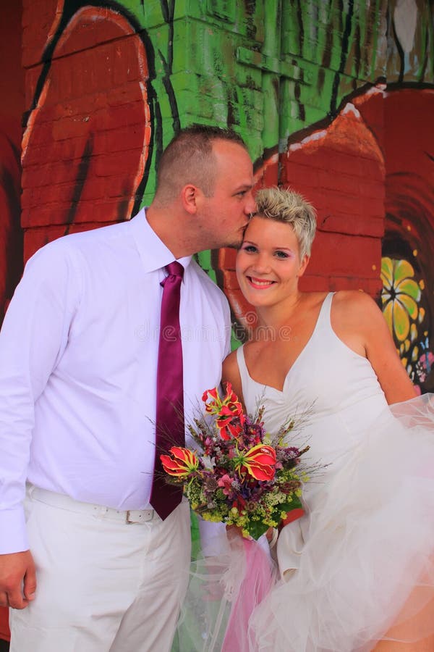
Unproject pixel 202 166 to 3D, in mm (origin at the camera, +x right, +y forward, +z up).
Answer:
(-58, 2818, 626)

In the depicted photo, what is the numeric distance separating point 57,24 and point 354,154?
1.91 metres

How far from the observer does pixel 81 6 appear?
3908 millimetres

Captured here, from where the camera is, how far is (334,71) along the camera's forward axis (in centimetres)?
431

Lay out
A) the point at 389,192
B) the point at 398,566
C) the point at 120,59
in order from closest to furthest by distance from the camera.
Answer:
the point at 398,566, the point at 120,59, the point at 389,192

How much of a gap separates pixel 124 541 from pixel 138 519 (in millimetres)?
95

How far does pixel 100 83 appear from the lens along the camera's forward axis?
12.4 ft

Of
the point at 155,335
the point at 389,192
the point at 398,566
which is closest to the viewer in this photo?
the point at 398,566

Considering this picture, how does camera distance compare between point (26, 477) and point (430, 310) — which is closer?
point (26, 477)

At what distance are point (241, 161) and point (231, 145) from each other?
0.25ft

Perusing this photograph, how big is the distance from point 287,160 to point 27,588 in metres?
2.56

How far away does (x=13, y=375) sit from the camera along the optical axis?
2477 mm

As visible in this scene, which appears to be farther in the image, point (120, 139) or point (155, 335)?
point (120, 139)

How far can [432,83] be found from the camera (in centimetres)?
551

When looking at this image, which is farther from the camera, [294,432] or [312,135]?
[312,135]

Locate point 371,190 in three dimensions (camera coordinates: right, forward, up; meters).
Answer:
(0.99, 4.58, 0.86)

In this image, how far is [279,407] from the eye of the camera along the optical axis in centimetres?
287

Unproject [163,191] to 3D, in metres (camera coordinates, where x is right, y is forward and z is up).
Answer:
(-0.21, 2.89, 0.54)

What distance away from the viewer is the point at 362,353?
2.87 m

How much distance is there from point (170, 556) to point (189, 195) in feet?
4.65

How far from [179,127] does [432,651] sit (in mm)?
2446

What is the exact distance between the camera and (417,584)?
225 centimetres

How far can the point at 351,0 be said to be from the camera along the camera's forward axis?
4.41m
